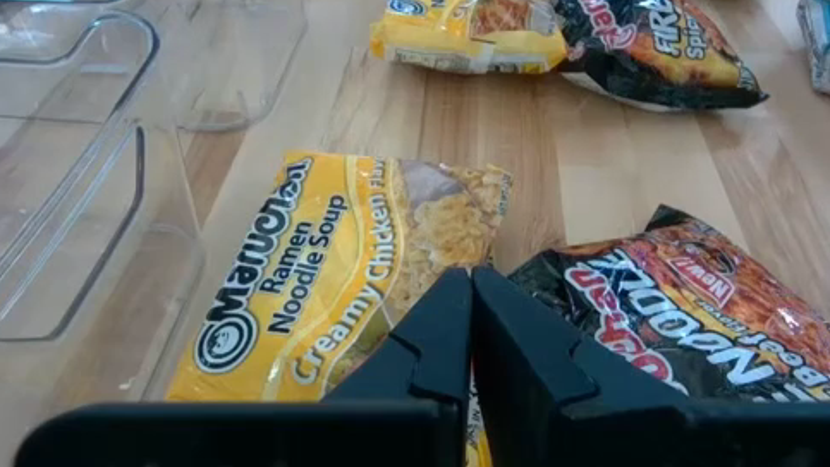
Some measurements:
Question: Is the yellow packet beyond where the jaws end up after a 40 millimeters advance along their pointing direction?
Options: No | Yes
Answer: Yes

Question: Which way is the yellow packet from the gripper, left or right?
Options: right | left
Answer: left

